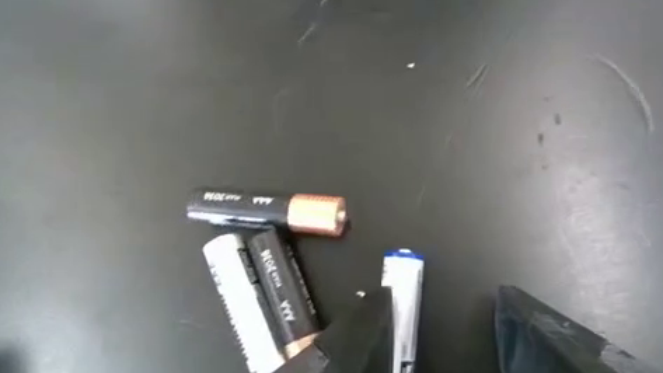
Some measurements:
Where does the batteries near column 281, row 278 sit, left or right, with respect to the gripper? Left.
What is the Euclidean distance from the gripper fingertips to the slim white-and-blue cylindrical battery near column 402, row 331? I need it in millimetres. About 11 millimetres.
